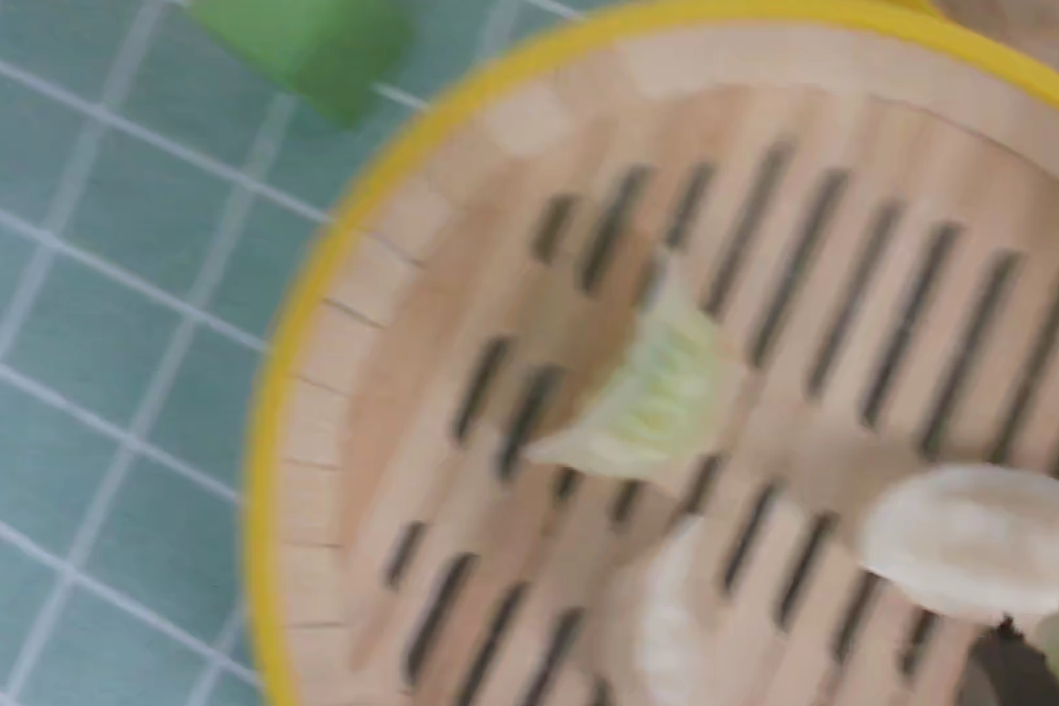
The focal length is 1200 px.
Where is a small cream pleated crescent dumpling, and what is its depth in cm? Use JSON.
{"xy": [984, 537], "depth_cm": 24.5}
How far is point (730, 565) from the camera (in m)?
0.28
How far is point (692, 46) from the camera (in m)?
0.26
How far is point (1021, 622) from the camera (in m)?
0.25
